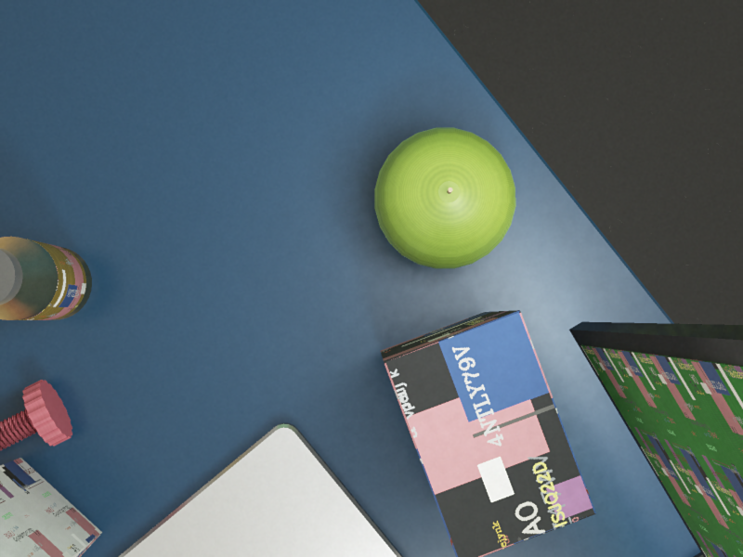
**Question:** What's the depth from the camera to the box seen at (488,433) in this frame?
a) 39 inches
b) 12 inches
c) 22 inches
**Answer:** c

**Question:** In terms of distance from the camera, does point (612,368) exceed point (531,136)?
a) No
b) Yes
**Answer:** a

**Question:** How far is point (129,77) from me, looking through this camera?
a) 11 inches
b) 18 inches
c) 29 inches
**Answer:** c

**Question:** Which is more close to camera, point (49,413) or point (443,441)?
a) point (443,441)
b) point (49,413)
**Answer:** a

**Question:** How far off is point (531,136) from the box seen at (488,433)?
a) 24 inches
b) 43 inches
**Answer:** b

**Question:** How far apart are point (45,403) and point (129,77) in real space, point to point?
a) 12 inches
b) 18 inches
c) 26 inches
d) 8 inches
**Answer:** d

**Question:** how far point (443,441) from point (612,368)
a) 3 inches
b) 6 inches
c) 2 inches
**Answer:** a

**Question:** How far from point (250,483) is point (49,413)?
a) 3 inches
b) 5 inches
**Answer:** b

